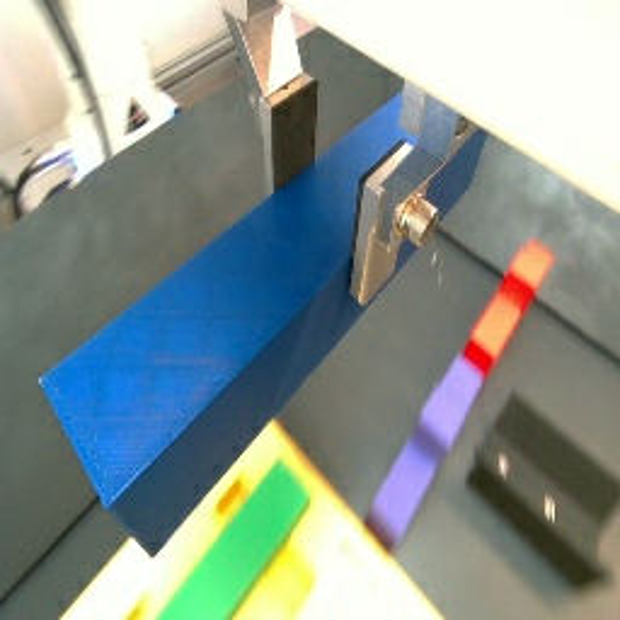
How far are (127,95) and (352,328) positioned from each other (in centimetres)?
37.3

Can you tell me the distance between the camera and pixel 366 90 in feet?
1.95

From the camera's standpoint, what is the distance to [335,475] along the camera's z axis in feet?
1.32

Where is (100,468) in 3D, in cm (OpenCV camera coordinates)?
(-5.4, 3.1, 10.0)

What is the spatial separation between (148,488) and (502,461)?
40.5 centimetres

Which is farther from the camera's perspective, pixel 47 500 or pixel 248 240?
pixel 47 500

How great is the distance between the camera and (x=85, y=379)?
113 millimetres

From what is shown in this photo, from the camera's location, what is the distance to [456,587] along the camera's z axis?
354mm

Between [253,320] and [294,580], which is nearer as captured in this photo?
[253,320]

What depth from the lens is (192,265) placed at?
0.456ft

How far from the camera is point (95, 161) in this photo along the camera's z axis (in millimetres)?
508

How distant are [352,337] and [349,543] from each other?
0.21m

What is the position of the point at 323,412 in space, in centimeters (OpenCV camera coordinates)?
(2.4, 8.7, 43.8)

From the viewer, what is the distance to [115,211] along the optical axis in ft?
1.28

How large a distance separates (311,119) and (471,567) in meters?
0.36

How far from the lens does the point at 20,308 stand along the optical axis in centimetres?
34.3

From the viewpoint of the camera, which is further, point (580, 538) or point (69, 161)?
point (69, 161)

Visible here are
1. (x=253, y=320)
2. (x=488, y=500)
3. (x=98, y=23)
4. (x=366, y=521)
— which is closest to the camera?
(x=253, y=320)

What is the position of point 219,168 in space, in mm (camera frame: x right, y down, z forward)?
(-101, -131, 456)

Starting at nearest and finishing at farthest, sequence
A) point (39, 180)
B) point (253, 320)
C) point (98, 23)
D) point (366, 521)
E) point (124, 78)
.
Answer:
point (253, 320) → point (366, 521) → point (98, 23) → point (124, 78) → point (39, 180)

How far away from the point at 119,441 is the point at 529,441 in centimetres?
42.9

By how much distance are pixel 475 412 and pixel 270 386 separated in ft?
1.24

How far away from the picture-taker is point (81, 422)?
0.348 feet
